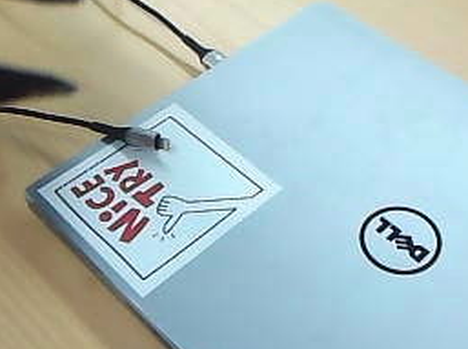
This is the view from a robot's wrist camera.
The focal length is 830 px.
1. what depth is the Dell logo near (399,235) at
Roughly 409 millimeters from the viewpoint.
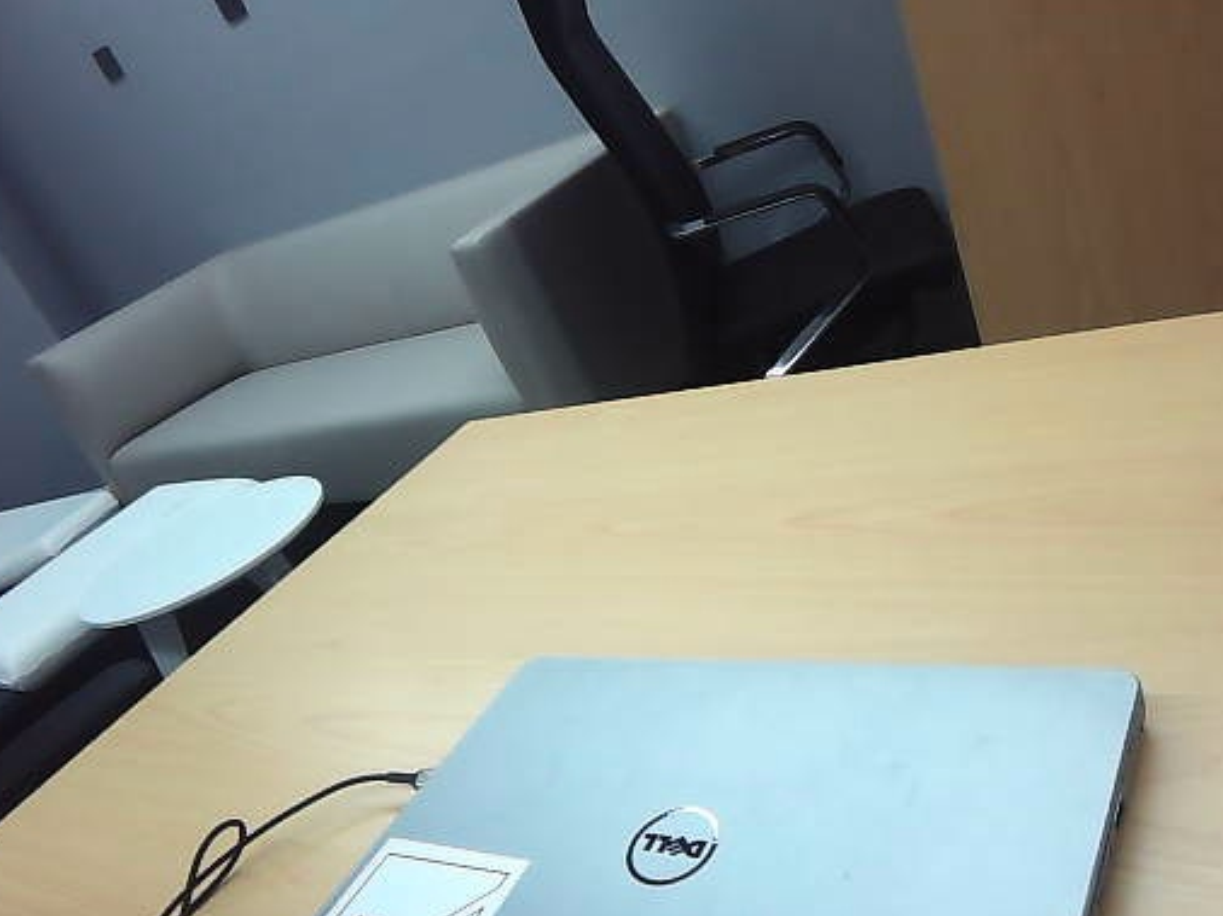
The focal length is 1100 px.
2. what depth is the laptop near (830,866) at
Roughly 406 millimeters from the viewpoint.
